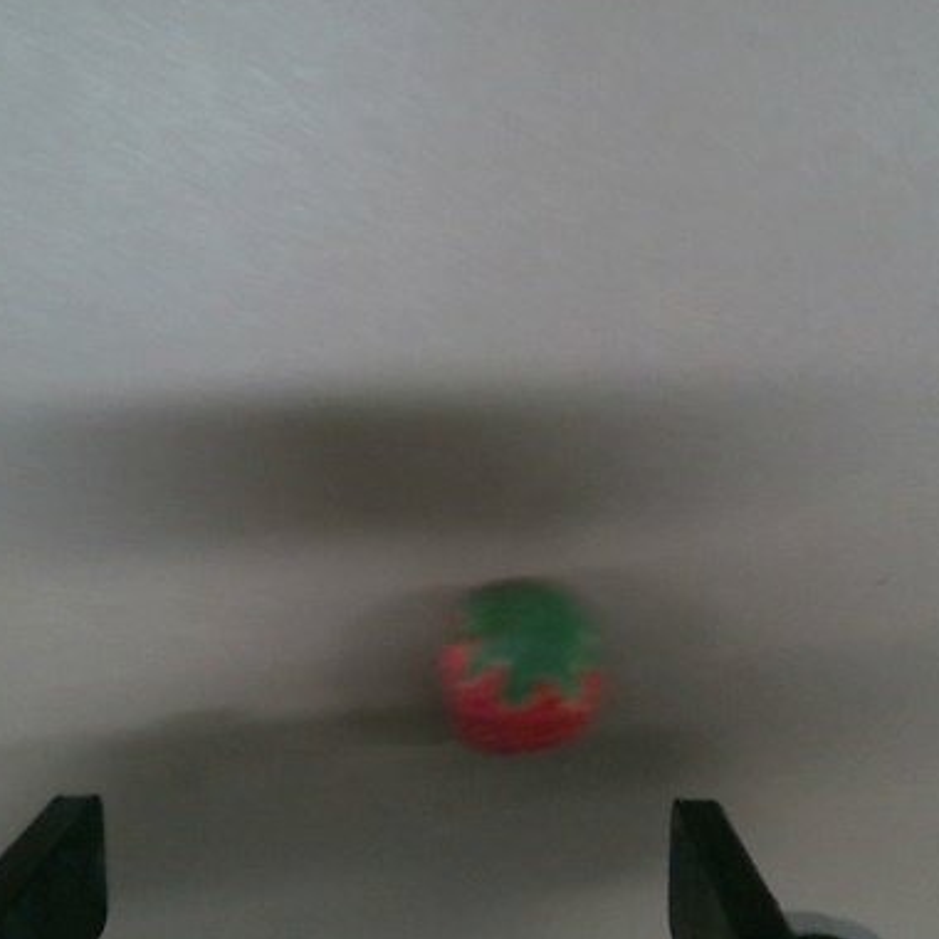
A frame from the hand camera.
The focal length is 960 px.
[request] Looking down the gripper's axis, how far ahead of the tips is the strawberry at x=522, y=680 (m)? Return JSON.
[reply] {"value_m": 0.012}
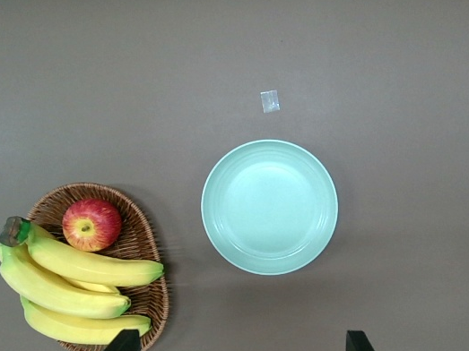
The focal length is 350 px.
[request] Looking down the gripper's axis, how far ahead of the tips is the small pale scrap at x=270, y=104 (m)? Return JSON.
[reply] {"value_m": 0.358}
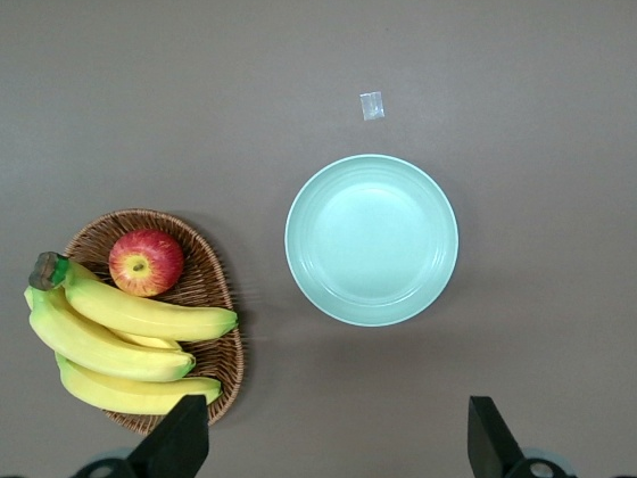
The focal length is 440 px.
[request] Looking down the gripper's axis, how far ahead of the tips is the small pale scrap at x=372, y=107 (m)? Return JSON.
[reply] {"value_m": 0.358}
